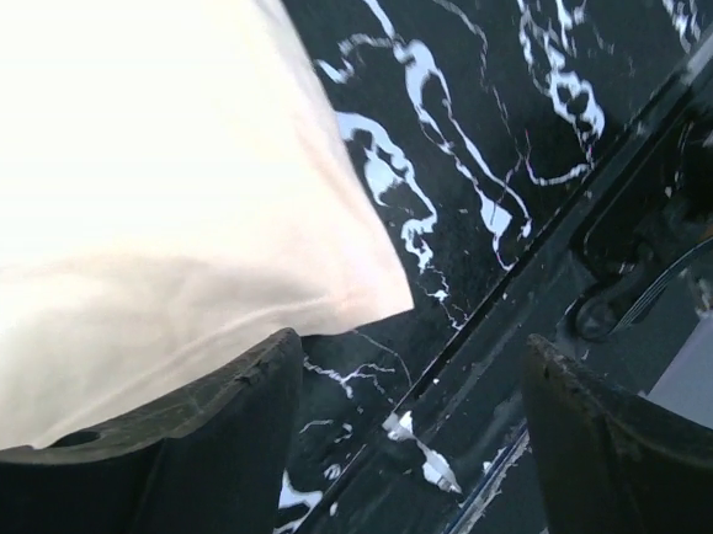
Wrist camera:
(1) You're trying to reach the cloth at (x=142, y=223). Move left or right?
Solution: left
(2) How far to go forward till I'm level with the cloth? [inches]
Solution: 1.9
